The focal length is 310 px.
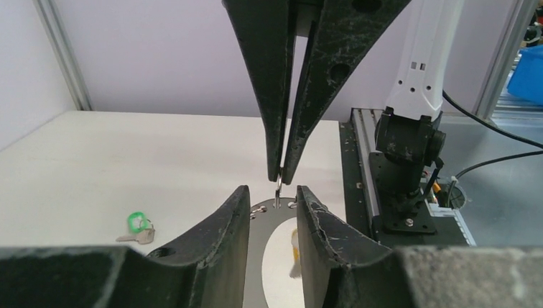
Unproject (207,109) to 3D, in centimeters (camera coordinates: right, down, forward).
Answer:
(-16.8, -11.8, 81.7)

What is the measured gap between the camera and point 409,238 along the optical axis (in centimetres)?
41.4

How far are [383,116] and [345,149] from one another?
0.218 metres

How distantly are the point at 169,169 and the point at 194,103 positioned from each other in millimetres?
286

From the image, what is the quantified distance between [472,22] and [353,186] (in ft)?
1.432

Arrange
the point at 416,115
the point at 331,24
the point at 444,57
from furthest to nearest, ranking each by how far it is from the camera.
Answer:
1. the point at 416,115
2. the point at 444,57
3. the point at 331,24

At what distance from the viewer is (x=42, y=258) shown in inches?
1.32

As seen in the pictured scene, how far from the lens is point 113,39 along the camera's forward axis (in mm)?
754

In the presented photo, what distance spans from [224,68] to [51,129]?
1.402 ft

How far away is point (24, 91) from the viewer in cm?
69.4

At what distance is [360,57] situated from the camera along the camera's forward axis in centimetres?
10.5

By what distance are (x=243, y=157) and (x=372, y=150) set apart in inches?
9.94

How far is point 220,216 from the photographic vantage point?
105mm

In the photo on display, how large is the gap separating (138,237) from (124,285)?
0.448 metres

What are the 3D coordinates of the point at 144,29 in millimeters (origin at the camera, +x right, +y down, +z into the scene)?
(-297, -293, 732)

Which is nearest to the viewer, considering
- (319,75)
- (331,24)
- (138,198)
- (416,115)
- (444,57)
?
(331,24)

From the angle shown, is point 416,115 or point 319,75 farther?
point 416,115

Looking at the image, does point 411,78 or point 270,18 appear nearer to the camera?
point 270,18

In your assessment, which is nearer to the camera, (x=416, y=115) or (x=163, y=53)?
(x=416, y=115)

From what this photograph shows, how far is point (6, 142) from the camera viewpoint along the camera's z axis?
25.92 inches

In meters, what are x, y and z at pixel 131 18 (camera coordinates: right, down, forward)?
(-0.324, -0.314, 0.723)

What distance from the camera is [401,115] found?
0.398 m

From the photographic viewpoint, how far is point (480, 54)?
0.655 m
